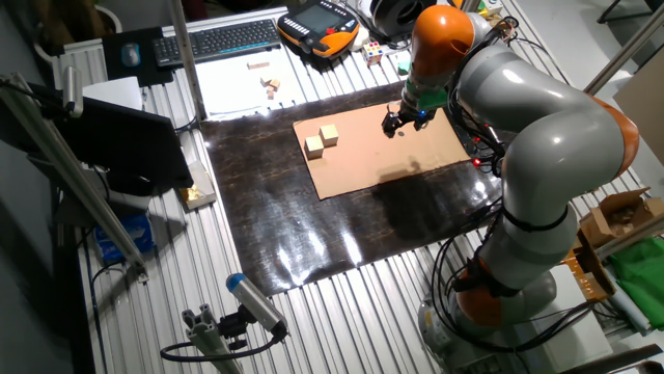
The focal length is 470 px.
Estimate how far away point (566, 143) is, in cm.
69.2
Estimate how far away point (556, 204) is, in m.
0.74
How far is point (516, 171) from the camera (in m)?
0.73
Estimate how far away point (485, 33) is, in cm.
99.2
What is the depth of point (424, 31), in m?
0.96
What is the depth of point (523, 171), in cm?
71.7
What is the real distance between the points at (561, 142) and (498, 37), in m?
0.35
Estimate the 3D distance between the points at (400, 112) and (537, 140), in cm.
55.2
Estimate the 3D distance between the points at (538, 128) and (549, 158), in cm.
5.7
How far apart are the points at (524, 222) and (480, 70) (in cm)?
28.3
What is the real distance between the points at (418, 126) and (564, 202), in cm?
63.7
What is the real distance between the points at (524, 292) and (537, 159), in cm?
32.4
